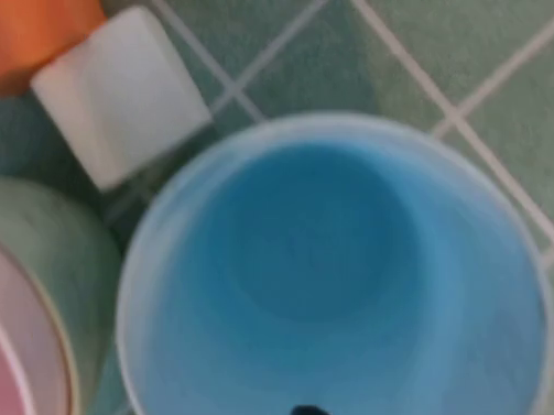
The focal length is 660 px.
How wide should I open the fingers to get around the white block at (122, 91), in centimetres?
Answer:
3.6 cm
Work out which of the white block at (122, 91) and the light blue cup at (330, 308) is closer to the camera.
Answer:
the white block
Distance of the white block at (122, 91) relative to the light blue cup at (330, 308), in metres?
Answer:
0.086 m
